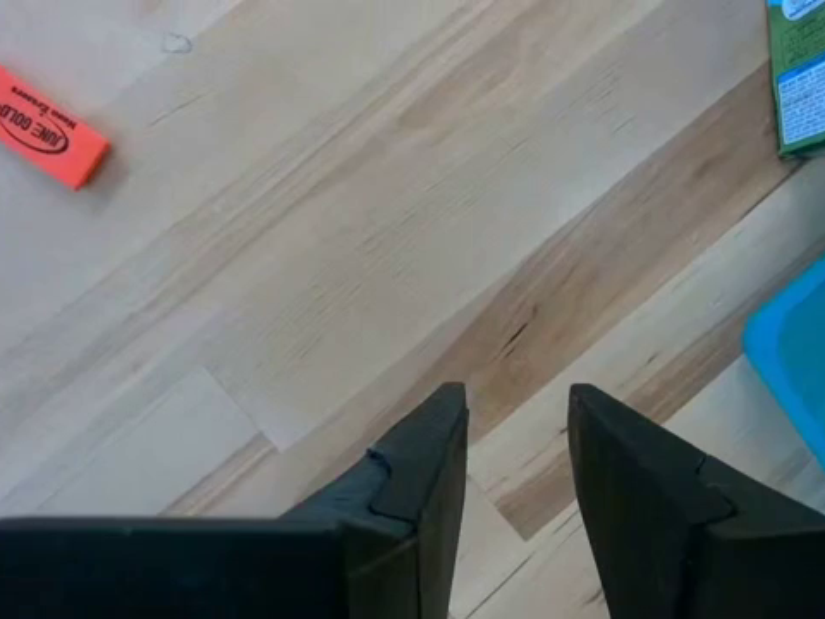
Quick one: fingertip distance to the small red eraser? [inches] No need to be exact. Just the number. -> 8
